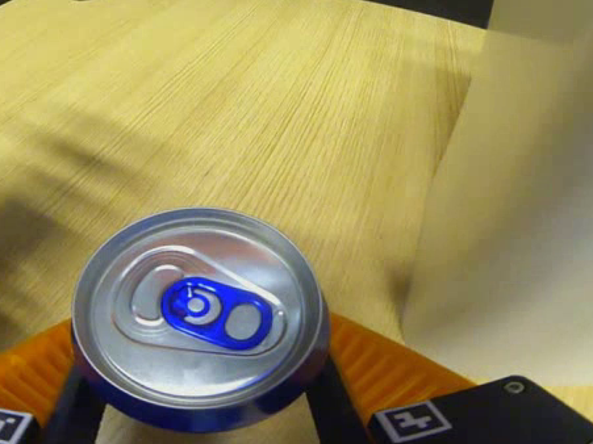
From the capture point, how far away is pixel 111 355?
0.091 meters

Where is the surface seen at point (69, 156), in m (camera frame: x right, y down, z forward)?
(-0.158, -0.047, 0.261)

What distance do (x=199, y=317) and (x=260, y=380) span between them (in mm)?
23

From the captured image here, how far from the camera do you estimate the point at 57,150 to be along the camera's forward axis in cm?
26.3

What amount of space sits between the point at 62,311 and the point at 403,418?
7.18 inches

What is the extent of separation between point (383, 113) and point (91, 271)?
0.287 m

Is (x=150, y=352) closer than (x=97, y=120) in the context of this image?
Yes

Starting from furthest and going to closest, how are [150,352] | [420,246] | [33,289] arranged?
[420,246] > [33,289] > [150,352]

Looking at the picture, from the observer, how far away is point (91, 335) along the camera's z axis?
3.63 inches

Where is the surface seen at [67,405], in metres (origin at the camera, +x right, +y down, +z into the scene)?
(-0.052, 0.057, 0.087)

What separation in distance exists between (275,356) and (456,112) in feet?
1.047

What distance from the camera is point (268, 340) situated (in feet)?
0.325

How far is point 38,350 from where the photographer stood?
10.8cm

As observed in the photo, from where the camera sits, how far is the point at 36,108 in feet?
0.944

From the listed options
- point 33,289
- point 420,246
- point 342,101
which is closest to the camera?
point 33,289

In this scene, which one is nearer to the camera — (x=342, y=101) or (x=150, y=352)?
(x=150, y=352)

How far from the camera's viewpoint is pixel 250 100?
322 mm

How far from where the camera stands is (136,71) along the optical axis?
332 millimetres

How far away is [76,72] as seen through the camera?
0.323 meters

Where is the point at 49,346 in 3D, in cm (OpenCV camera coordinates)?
(-7.3, 4.9, 11.2)

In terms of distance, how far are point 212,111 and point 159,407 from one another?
0.269 meters

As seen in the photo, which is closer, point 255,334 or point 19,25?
point 255,334

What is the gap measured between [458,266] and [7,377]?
0.163 meters
